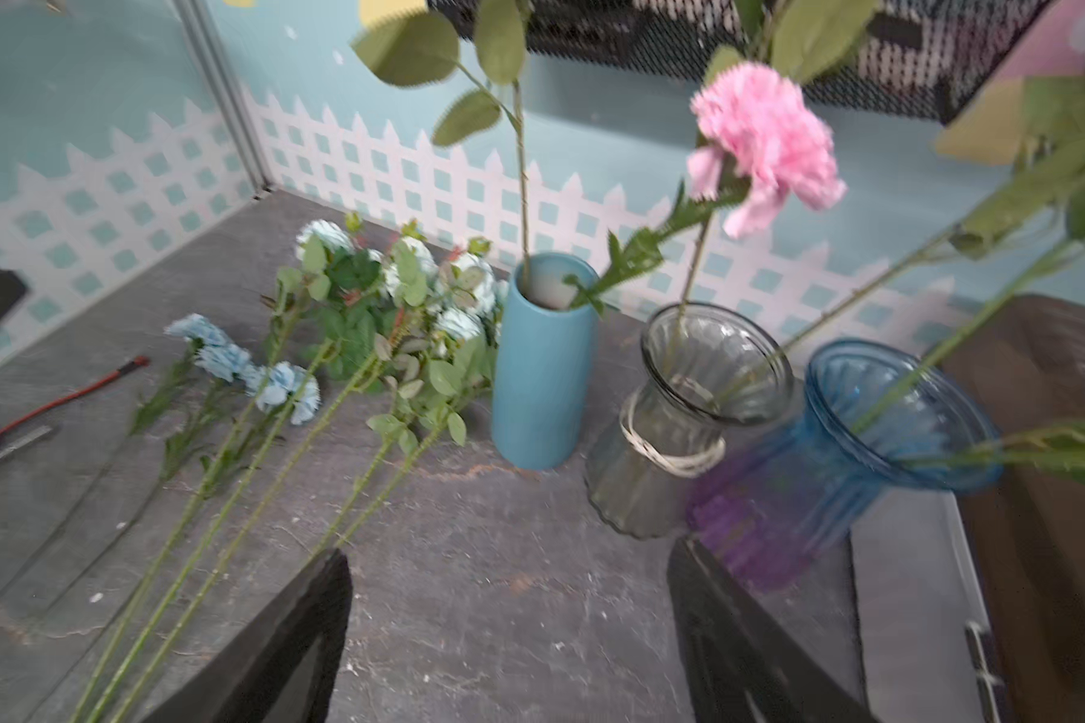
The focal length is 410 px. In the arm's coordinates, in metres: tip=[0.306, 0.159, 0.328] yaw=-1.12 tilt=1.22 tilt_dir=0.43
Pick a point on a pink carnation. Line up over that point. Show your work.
Pink carnation: at (755, 119)
Spot straight below the gripper: (487, 708)
Error right in the picture ≈ 0.098 m
Error up in the picture ≈ 0.146 m
Picture right, in the arm's axes = (cos(yaw), sin(yaw)) = (cos(-1.12), sin(-1.12)) = (0.436, -0.900)
Picture up, in the arm's axes = (-sin(yaw), cos(yaw)) = (0.900, 0.436)
Move = error right × picture right + error up × picture up = 0.098 × (0.436, -0.900) + 0.146 × (0.900, 0.436) = (0.174, -0.025) m
Goal = tip + move = (0.306, 0.159) + (0.174, -0.025) = (0.480, 0.134) m
Distance to move = √(0.174² + (-0.025)²) = 0.176 m
Lined up before moving (within 0.02 m)? 0.176 ≥ 0.02, so no
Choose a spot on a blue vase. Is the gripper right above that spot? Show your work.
Blue vase: at (545, 338)
Spot straight below the gripper: (487, 708)
Error right in the picture ≈ 0.037 m
Error up in the picture ≈ 0.193 m
Picture right, in the arm's axes = (cos(yaw), sin(yaw)) = (cos(-1.12), sin(-1.12)) = (0.436, -0.900)
Picture up, in the arm's axes = (-sin(yaw), cos(yaw)) = (0.900, 0.436)
Move = error right × picture right + error up × picture up = 0.037 × (0.436, -0.900) + 0.193 × (0.900, 0.436) = (0.190, 0.051) m
Goal = tip + move = (0.306, 0.159) + (0.190, 0.051) = (0.496, 0.210) m
Distance to move = √(0.190² + 0.051²) = 0.197 m
Lined up (within 0.02 m)? 0.197 ≥ 0.02, so no
